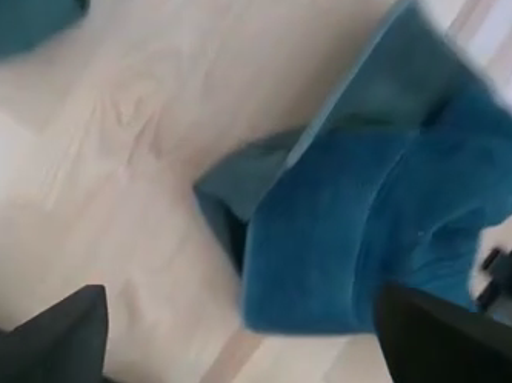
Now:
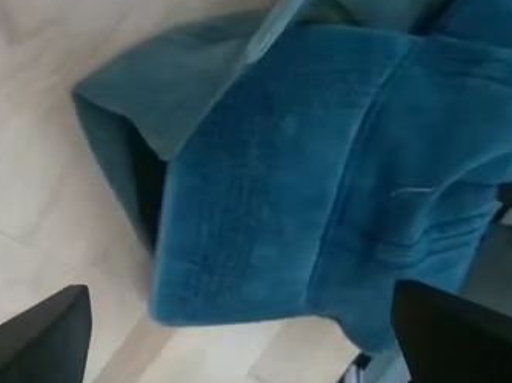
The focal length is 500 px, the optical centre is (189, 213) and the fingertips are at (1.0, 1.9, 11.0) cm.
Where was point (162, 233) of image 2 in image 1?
[244, 263]
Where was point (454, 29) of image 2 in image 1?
[451, 122]
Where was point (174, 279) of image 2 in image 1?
[254, 292]
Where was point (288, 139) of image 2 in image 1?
[324, 207]
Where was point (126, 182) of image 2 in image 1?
[224, 235]
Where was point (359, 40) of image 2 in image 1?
[374, 139]
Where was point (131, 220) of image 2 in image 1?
[228, 260]
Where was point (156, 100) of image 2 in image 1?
[238, 187]
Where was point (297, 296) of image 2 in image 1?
[346, 313]
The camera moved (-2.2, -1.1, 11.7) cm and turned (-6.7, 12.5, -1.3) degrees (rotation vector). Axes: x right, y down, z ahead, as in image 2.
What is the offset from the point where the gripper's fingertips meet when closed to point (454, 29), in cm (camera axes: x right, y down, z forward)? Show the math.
Match in image 1: (451, 122)
Lens distortion: small
Corrected for the turn = (451, 122) rotated by (6.7, -12.5, 1.3) degrees = (332, 75)
Disparity in x = 332 - 454 = -122 px
Pixels from centre = 332 - 189 = 143 px
Depth = (focal length * move right - pixels from centre * move ahead) / disparity = (500 * (-2.2) - 143 * 11.7) / (-122) = (-1100 - 1673.1) / (-122) = -2773.1 / (-122) = 22.7 cm
Right of the camera = (x - centre x) * depth / focal length = (454 - 189) * 22.7 / 500 = 12.0 cm
Down from the camera = (y - centre y) * depth / focal length = (29 - 213) * 22.7 / 500 = -8.4 cm
From the fingertips = (right, down, depth) - fingertips = (12.0, -8.4, 22.7) - (1.0, 1.9, 11.0) = (11.0, -10.3, 11.7) cm
If I closed now, would that point be between the fingertips? no
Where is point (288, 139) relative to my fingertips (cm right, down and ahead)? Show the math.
Match in image 1: (324, 207)
Lens distortion: small
Corrected for the turn = (324, 207) rotated by (6.7, -12.5, 1.3) degrees = (213, 151)
Disparity in x = 213 - 288 = -75 px
Pixels from centre = 213 - 189 = 24 px
Depth = (focal length * move right - pixels from centre * move ahead) / disparity = (500 * (-2.2) - 24 * 11.7) / (-75) = (-1100 - 280.8) / (-75) = -1380.8 / (-75) = 18.4 cm
Right of the camera = (x - centre x) * depth / focal length = (288 - 189) * 18.4 / 500 = 3.6 cm
Down from the camera = (y - centre y) * depth / focal length = (139 - 213) * 18.4 / 500 = -2.7 cm
From the fingertips = (right, down, depth) - fingertips = (3.6, -2.7, 18.4) - (1.0, 1.9, 11.0) = (2.6, -4.6, 7.4) cm
If I closed now, would that point be between the fingertips? no
